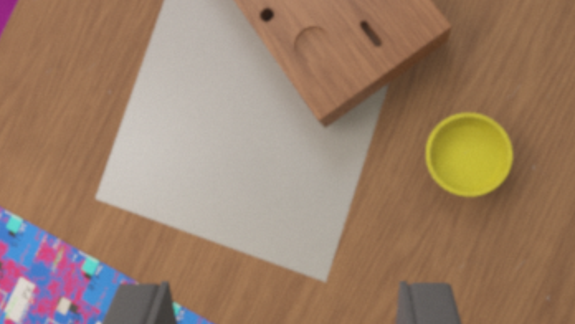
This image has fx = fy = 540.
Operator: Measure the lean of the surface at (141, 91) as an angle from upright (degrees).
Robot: 89
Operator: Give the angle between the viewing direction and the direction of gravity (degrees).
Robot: 13
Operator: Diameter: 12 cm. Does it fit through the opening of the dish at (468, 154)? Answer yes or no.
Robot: No.
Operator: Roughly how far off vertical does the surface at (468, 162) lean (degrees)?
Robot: 90
